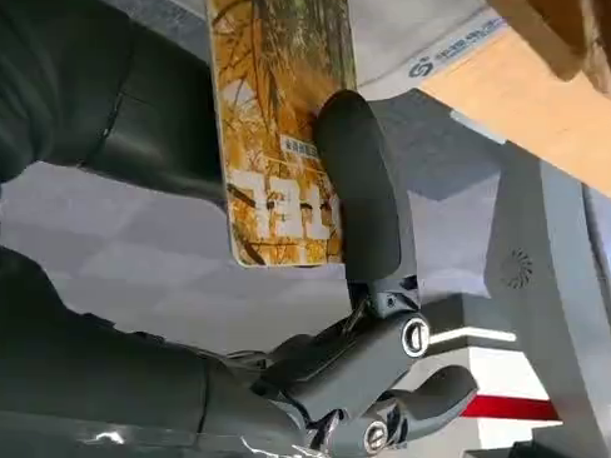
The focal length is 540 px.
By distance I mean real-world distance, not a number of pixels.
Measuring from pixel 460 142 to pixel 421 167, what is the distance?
182 millimetres

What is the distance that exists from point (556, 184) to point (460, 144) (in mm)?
457

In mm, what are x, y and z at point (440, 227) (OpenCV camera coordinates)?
(562, -8, 2201)

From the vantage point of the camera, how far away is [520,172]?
1.219 m

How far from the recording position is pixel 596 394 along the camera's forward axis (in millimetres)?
1002

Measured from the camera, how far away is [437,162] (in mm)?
1730

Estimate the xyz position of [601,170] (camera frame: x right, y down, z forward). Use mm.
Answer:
(184, -37, 316)

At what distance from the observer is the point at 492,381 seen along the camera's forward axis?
2.907 meters

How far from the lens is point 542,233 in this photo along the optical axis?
113.7cm

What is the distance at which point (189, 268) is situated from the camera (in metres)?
2.752

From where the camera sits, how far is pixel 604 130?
27.9 cm

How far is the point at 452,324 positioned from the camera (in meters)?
3.037

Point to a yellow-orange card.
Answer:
(277, 101)
